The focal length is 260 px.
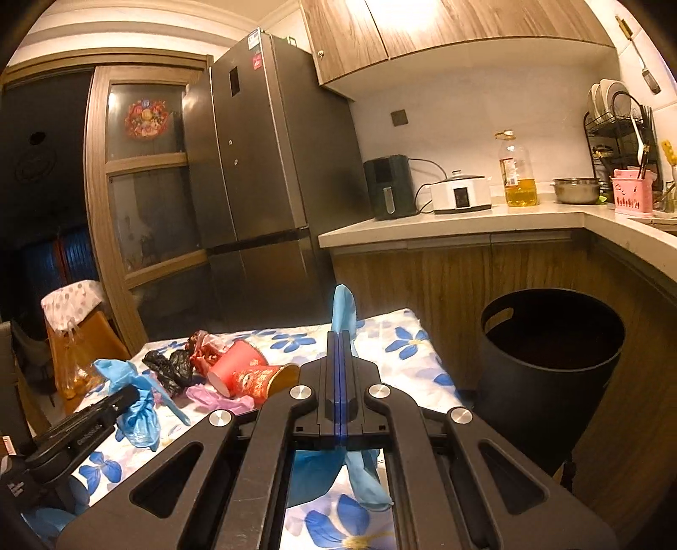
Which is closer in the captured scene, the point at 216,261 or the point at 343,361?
the point at 343,361

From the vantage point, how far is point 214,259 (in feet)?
4.248

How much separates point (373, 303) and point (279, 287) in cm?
39.2

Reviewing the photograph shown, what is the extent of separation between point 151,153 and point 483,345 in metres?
1.641

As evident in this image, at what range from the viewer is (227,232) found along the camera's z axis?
1.152 m

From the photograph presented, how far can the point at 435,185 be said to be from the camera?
100.1 cm

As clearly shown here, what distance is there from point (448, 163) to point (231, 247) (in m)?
1.164

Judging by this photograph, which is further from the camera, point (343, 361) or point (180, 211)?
point (180, 211)

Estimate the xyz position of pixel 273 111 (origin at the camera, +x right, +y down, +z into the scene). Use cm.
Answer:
(-23.6, -62.0, 82.3)

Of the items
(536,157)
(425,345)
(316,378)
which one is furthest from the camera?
(536,157)

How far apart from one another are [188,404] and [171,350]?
278mm

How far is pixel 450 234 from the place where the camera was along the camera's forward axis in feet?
2.528

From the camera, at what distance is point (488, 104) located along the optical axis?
94.6 centimetres

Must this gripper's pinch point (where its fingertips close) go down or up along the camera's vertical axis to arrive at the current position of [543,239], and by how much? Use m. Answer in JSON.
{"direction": "up", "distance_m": 0.153}

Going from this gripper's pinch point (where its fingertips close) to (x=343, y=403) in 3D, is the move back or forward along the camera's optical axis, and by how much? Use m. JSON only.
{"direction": "back", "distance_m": 0.049}

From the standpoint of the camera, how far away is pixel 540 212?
614 millimetres

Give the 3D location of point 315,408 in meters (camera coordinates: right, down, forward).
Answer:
(-0.007, 0.044, 0.080)

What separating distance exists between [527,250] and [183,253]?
5.295 feet

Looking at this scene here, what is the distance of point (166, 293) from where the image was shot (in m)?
1.191

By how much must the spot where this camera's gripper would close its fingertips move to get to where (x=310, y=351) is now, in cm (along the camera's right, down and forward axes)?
(-5.0, 10.2, 34.4)

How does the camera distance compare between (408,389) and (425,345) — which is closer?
(408,389)

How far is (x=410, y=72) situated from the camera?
95.8cm

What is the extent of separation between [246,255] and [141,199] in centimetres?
70.8

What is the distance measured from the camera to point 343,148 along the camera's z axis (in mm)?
1231

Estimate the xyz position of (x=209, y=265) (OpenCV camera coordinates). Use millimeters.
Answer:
(-744, -68, 1400)

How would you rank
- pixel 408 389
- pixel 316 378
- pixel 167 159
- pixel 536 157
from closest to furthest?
1. pixel 316 378
2. pixel 408 389
3. pixel 536 157
4. pixel 167 159

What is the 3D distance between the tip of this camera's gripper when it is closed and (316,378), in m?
0.037
